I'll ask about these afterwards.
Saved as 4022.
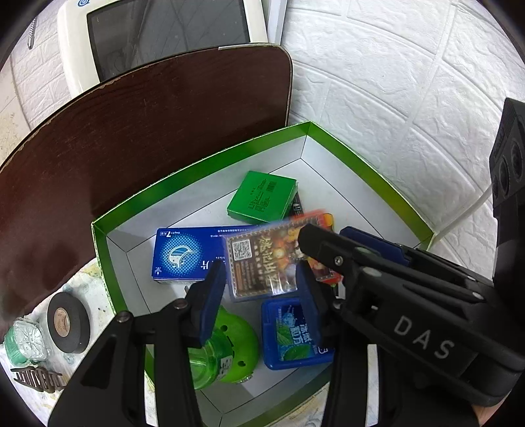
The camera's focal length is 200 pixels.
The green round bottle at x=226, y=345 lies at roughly 4 in from the camera.
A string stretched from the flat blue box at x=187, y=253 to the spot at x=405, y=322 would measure 7 in.
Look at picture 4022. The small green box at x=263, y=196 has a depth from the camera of 8 in.
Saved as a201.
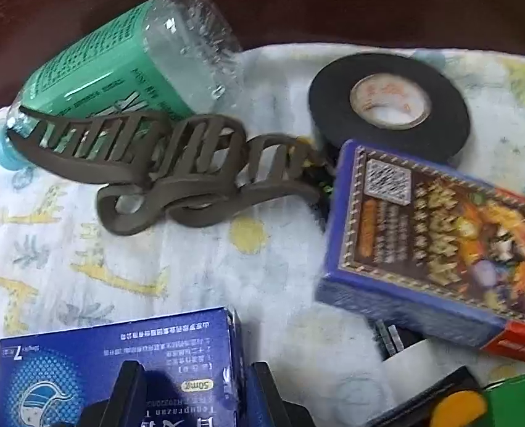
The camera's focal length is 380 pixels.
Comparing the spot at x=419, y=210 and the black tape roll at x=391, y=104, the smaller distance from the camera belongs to the spot at x=419, y=210.
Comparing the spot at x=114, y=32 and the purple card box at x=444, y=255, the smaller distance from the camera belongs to the purple card box at x=444, y=255.
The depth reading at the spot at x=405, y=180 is 5 in.
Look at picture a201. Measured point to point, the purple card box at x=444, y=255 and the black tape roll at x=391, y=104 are 3 in apart.
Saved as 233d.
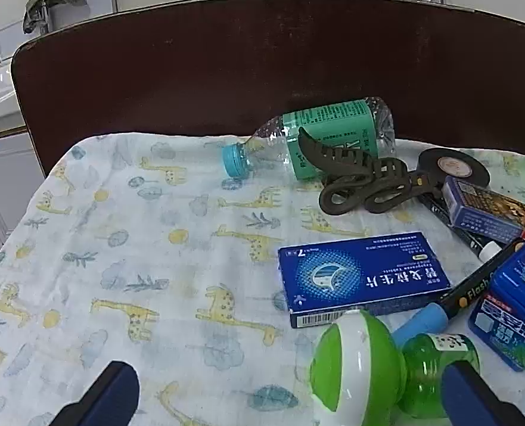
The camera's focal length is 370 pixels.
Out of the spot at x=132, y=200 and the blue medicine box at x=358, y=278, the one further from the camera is the spot at x=132, y=200.
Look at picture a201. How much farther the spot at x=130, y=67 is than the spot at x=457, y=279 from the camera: 1 in.
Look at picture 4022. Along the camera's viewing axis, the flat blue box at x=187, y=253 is 7 in out.
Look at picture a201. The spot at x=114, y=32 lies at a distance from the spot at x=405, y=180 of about 5 in.
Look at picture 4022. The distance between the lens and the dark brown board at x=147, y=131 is 5 in.
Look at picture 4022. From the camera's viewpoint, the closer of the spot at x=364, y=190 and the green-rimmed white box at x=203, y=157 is the green-rimmed white box at x=203, y=157.
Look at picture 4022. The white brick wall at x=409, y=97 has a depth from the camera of 5 in.
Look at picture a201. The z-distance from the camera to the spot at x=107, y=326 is 5 in.
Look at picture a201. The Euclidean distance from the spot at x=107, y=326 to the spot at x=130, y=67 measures 4 in.
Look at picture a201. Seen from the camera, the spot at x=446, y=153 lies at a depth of 5 in.
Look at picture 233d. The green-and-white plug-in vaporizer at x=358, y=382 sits 5 in from the camera.
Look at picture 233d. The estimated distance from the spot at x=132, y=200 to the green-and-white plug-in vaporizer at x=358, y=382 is 11 in.
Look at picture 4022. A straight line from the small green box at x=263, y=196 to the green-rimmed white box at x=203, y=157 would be 3 in long.
